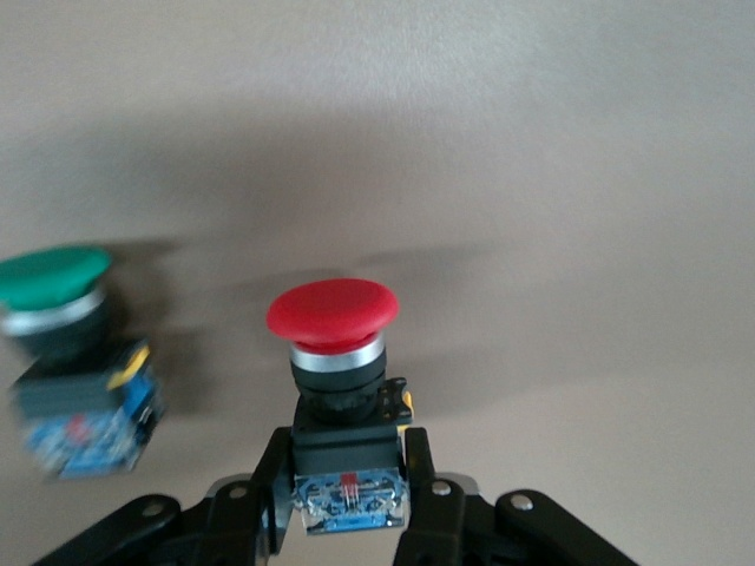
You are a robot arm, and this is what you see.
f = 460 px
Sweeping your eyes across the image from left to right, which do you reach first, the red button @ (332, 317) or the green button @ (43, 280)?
The green button.
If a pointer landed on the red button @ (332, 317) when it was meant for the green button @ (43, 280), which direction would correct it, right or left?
Left.
